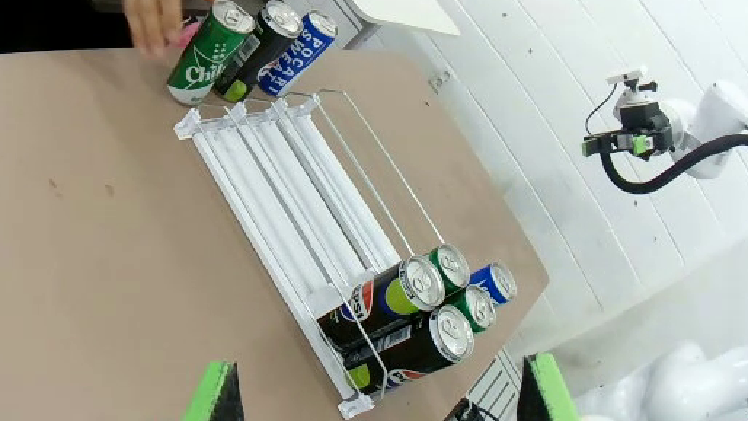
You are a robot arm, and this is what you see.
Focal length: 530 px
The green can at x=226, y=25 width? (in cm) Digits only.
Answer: 4.8
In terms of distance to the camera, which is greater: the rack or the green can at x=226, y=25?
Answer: rack
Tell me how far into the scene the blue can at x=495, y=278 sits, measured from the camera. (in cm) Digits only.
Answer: 58.2
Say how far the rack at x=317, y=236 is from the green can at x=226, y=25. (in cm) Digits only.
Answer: 26.9
